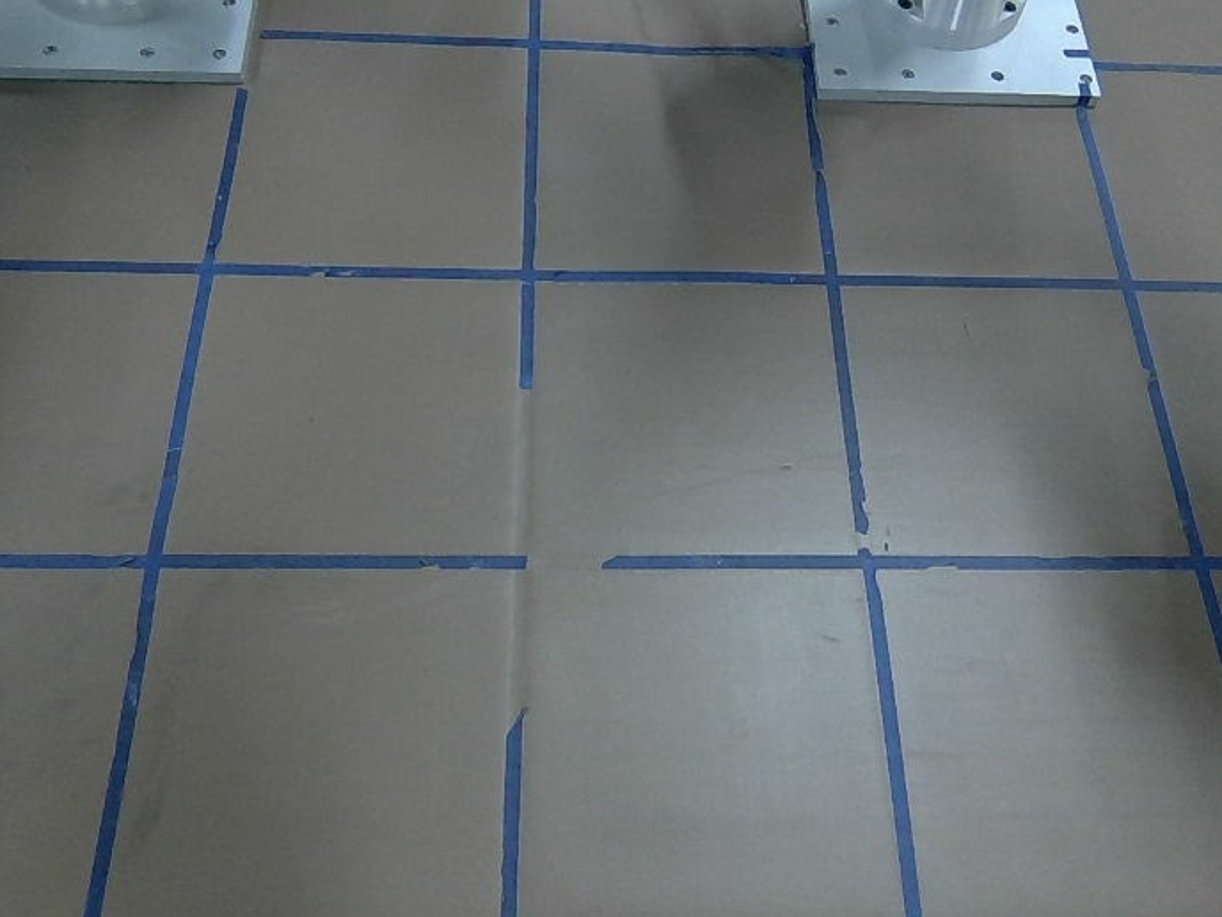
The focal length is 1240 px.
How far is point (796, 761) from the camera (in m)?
0.794
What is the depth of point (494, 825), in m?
0.769
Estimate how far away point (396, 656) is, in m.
0.814
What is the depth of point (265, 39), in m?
1.079
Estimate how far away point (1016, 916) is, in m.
0.752
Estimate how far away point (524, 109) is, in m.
1.047
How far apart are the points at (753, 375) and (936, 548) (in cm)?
18.4
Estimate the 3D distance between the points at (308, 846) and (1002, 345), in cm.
61.1
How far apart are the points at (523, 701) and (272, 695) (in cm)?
16.2
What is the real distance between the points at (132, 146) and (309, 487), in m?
0.356
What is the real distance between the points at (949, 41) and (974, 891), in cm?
69.8
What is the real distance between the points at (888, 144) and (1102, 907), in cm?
60.1
